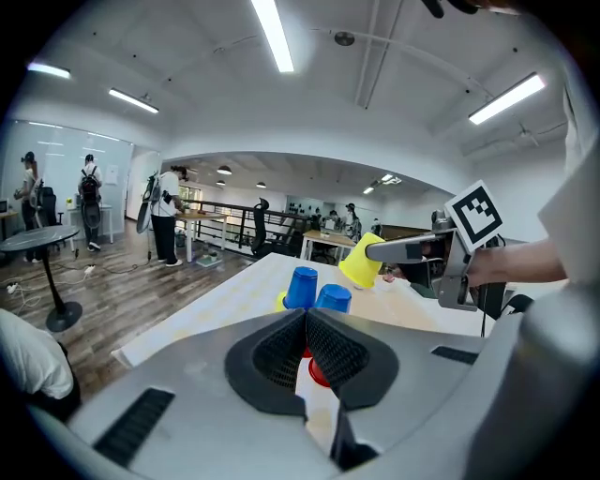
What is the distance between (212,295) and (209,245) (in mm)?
3063

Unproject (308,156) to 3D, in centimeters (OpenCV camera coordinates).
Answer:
(10.2, -156.6, 239.9)

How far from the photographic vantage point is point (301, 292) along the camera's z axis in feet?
0.82

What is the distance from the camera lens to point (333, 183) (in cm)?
489.3

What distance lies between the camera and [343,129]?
7.192 ft

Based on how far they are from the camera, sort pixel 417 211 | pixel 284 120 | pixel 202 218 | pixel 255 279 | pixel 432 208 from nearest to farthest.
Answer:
pixel 255 279
pixel 202 218
pixel 284 120
pixel 432 208
pixel 417 211

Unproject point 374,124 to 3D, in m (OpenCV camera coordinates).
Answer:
(1.352, -2.218, 2.081)

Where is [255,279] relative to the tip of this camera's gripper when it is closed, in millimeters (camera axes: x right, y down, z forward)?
(-184, 92, 387)

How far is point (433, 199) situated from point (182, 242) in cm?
654.8

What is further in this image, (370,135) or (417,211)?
(417,211)

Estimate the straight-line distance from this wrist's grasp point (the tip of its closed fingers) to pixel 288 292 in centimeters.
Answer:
16.8

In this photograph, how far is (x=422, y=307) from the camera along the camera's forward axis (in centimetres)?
44.3

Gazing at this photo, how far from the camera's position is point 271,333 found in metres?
0.07

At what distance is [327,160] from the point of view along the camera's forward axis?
2.47 m

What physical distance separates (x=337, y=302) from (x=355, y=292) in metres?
0.41

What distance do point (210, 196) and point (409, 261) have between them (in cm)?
697.9

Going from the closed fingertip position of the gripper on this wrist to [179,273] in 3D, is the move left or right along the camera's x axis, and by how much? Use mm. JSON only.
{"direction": "left", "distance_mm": 1697}

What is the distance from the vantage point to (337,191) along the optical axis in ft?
16.21

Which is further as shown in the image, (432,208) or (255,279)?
(432,208)

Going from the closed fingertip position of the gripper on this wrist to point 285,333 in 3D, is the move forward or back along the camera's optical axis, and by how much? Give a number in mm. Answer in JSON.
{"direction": "back", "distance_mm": 33}

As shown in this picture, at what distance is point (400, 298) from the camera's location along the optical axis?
51.3cm

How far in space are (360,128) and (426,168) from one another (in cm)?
147.0

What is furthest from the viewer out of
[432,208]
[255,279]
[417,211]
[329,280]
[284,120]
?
[417,211]

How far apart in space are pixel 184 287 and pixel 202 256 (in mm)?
1001

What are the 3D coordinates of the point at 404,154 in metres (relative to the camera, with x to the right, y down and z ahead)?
(1.897, -1.624, 2.086)

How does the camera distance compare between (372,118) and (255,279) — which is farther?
(372,118)

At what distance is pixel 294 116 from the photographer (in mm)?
2258
